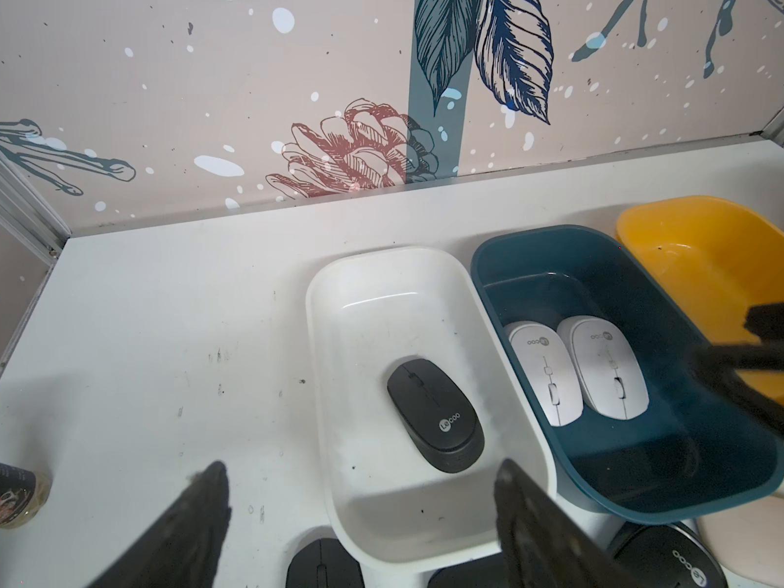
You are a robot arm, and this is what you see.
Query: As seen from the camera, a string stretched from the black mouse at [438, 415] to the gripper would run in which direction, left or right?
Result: left
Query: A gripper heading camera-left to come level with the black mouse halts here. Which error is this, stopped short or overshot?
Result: overshot
